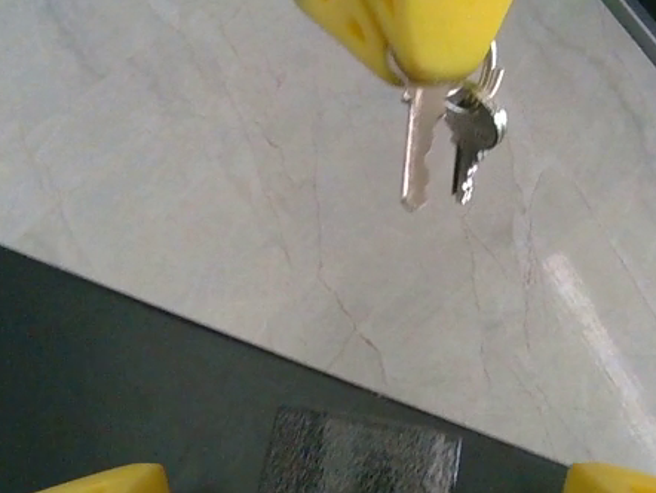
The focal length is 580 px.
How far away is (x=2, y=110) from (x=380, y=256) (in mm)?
267

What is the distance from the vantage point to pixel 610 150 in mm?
338

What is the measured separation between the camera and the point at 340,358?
294 millimetres

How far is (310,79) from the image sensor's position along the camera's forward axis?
15.04 inches

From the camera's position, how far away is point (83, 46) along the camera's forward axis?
1.355 feet

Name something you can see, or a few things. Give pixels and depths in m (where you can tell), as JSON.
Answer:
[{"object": "small dark blocky padlock", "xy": [353, 489], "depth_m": 0.090}, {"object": "thin silvery key", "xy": [416, 155], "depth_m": 0.107}, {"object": "plain black box", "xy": [45, 363]}]

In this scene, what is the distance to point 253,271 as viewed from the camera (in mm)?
321

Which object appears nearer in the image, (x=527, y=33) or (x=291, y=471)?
(x=291, y=471)

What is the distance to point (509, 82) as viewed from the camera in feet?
1.206

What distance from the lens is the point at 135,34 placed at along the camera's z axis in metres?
0.414

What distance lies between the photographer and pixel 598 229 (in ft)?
1.033

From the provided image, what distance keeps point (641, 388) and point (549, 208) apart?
0.108 m

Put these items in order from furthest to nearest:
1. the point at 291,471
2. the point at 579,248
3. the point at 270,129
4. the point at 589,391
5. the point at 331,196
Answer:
the point at 270,129, the point at 331,196, the point at 579,248, the point at 589,391, the point at 291,471

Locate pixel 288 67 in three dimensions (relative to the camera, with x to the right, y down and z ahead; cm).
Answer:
(-2.5, -11.6, 38.8)

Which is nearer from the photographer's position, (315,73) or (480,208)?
(480,208)

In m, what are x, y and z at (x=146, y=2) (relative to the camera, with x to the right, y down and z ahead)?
(-0.129, -0.173, 0.428)

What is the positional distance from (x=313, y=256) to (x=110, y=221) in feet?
0.397

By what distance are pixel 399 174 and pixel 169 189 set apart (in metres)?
0.136
